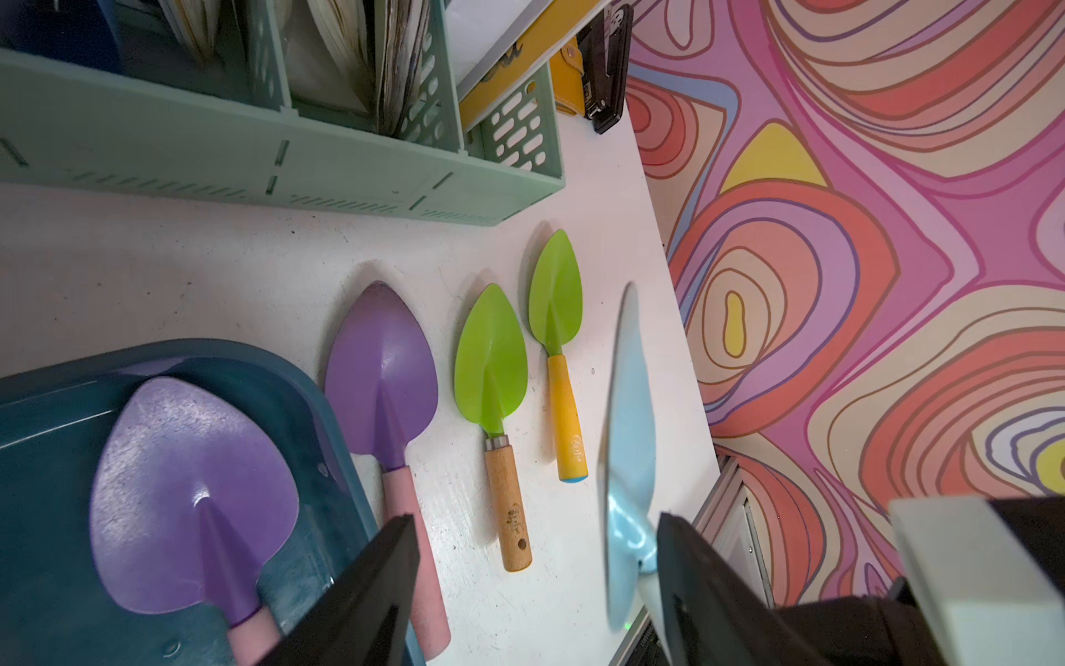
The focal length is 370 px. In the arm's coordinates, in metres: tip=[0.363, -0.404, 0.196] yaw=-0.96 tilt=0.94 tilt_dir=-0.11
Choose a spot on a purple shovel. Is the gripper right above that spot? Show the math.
Purple shovel: pixel (194, 505)
Where the gripper would land: (337, 460)
Error right in the image: about -0.064 m
Error up in the image: about -0.014 m
Image right, in the arm's axes = (cos(yaw), sin(yaw)) = (cos(-0.96), sin(-0.96)) = (0.574, -0.819)
Image up, in the arm's axes = (-sin(yaw), cos(yaw)) = (0.819, 0.574)
Move = error right * image right + error up * image up = -0.064 * (0.574, -0.819) + (-0.014) * (0.819, 0.574) = (-0.048, 0.044) m
Goal = tip + move = (0.363, -0.404) + (-0.048, 0.044) = (0.315, -0.360) m
Distance to move = sqrt((-0.048)^2 + 0.044^2) = 0.065 m
Lined up (within 0.02 m)? 0.065 >= 0.02, so no
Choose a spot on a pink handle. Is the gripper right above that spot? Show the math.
Pink handle: pixel (401, 500)
Where the gripper would land: (337, 460)
Error right in the image: about 0.035 m
Error up in the image: about -0.025 m
Image right, in the arm's axes = (cos(yaw), sin(yaw)) = (cos(-0.96), sin(-0.96)) = (0.574, -0.819)
Image up, in the arm's axes = (-sin(yaw), cos(yaw)) = (0.819, 0.574)
Move = error right * image right + error up * image up = 0.035 * (0.574, -0.819) + (-0.025) * (0.819, 0.574) = (0.000, -0.043) m
Goal = tip + move = (0.363, -0.404) + (0.000, -0.043) = (0.363, -0.447) m
Distance to move = sqrt(0.000^2 + (-0.043)^2) = 0.043 m
Lined up (within 0.02 m)? 0.043 >= 0.02, so no
